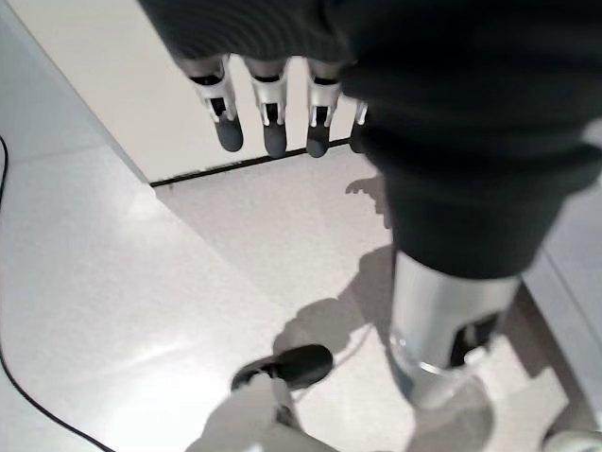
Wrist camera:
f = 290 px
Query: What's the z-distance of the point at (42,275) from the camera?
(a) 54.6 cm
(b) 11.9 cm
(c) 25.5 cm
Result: a
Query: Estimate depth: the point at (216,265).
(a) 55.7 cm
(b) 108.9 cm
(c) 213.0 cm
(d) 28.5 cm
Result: a
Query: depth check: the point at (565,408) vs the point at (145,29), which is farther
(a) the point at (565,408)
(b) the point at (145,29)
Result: a
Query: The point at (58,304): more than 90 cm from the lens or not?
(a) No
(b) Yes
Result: a
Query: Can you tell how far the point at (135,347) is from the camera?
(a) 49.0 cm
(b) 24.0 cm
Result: a
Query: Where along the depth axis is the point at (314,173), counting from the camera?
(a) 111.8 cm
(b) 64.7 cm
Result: b
